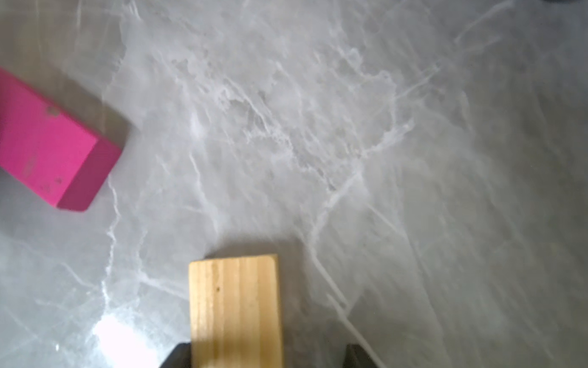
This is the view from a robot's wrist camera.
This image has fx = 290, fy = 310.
Operator: what is distance of the wood block near column 238, row 340 to the camera
In cm, please.
Robot: 8.6 cm.
Operator: From the camera, how far is pixel column 66, row 141, in cm?
Robot: 9.7 cm.
Operator: For my depth test, please say which of pixel column 125, row 123 and pixel column 271, row 352 is the farther object.
Robot: Pixel column 125, row 123.
Operator: Depth estimate for pixel column 301, row 14, please. In cm, please.
Robot: 12.1 cm.
Operator: How far does the camera sit from pixel column 122, row 210, in cm?
Robot: 10.8 cm.
Operator: Depth to pixel column 4, row 88, please. In cm, please.
Robot: 10.2 cm.
Operator: For this image, determine the depth of pixel column 6, row 221. In cm, please.
Robot: 10.8 cm.
